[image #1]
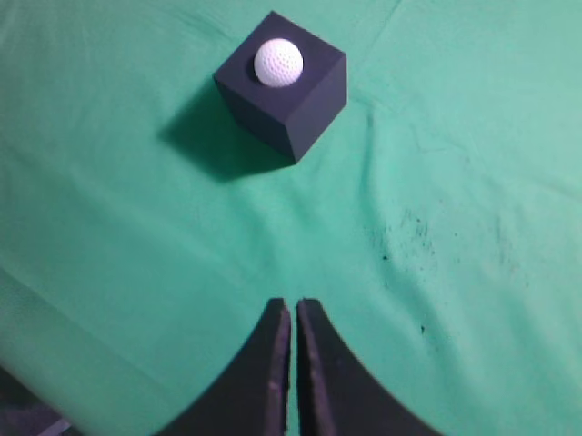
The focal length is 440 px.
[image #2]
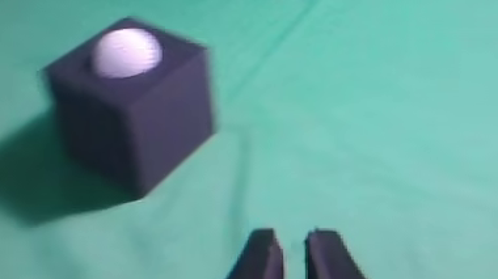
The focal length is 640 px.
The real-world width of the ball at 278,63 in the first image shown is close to 1.6 inches.
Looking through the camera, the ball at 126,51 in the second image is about 16.5 inches away.
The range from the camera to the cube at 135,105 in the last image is 15.8 inches.
